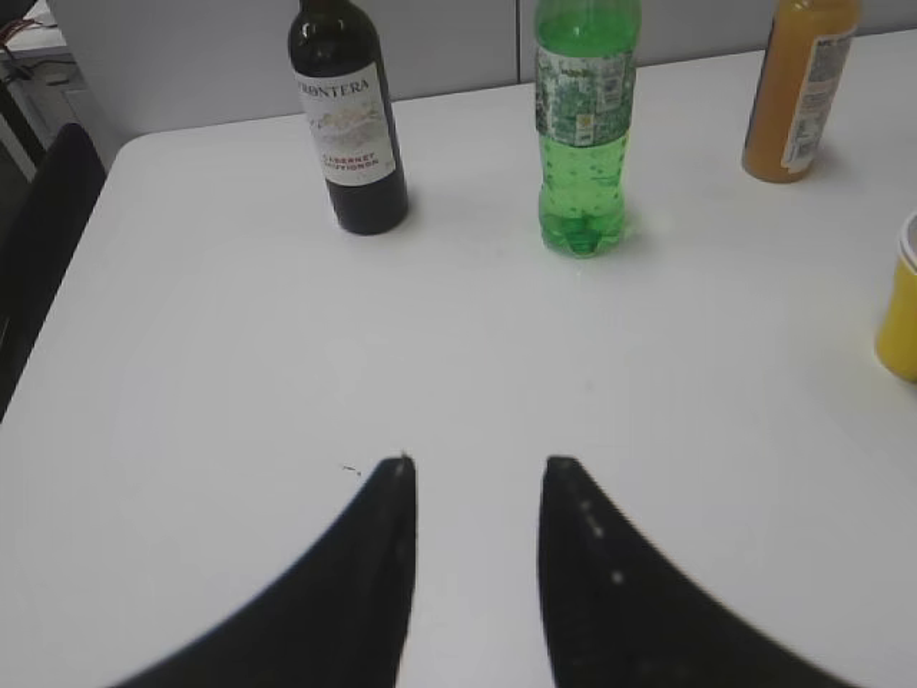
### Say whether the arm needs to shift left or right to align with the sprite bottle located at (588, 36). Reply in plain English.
To grasp the sprite bottle located at (588, 36), the jaws have to slide right.

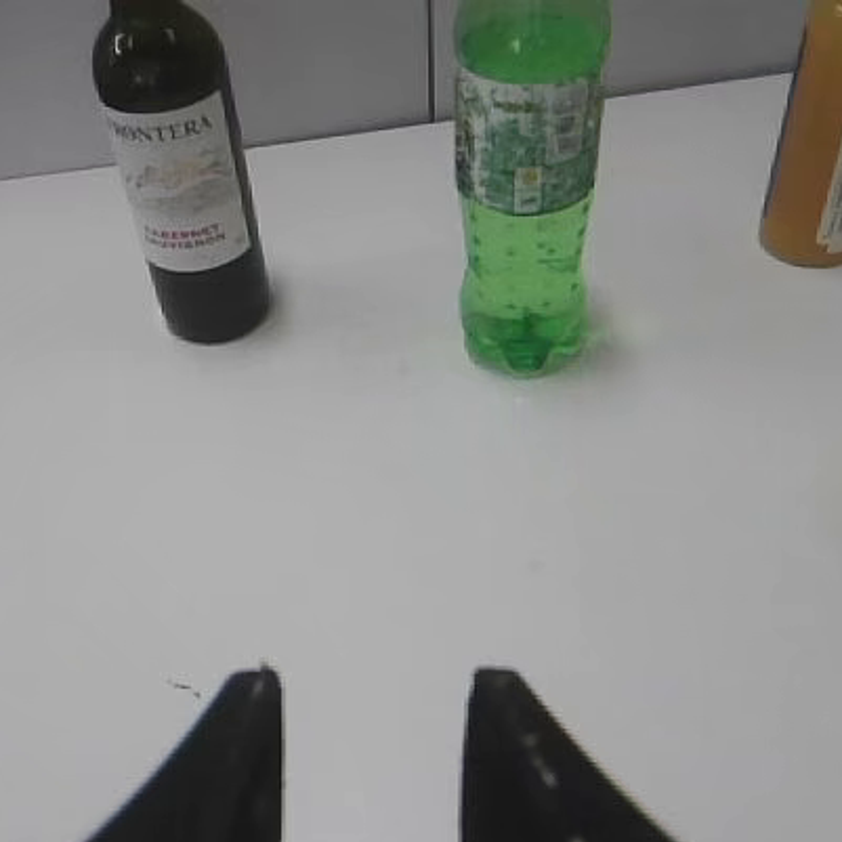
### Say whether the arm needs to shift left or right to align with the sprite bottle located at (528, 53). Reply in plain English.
To grasp the sprite bottle located at (528, 53), the jaws have to slide right.

